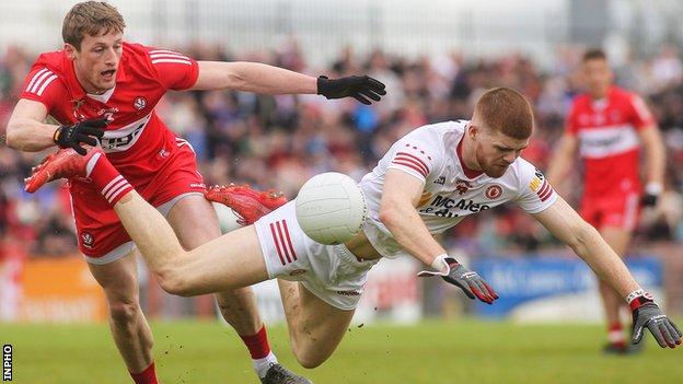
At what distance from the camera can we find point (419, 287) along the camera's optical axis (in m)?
41.6

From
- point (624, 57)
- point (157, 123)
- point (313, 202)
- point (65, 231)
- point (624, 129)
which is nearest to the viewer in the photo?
point (313, 202)

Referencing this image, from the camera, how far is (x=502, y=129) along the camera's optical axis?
1473 cm

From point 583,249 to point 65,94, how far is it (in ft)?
11.4

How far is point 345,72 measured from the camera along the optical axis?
47187mm

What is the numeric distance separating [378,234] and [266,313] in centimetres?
2334

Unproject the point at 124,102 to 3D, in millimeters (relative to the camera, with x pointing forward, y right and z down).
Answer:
(16641, -1447, -598)

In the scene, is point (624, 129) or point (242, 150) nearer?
point (624, 129)

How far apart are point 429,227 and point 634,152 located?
1155 centimetres

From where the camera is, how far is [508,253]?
42437 mm

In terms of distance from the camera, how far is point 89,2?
16.0 metres

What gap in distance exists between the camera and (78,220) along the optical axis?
17.4 meters

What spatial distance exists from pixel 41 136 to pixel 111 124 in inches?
75.2

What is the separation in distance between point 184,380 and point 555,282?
21355 mm

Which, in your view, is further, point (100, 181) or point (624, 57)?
point (624, 57)

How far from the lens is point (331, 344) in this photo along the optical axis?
17516 millimetres

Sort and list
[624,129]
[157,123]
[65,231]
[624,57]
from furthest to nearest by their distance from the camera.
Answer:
[624,57], [65,231], [624,129], [157,123]

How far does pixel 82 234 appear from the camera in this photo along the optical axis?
682 inches

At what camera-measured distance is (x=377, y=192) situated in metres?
16.0

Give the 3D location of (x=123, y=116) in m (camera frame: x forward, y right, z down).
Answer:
(16.69, -1.46, -0.50)

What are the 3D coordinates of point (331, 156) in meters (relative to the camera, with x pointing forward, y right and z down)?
(44.62, -0.19, -0.63)

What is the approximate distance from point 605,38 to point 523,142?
45.1 meters
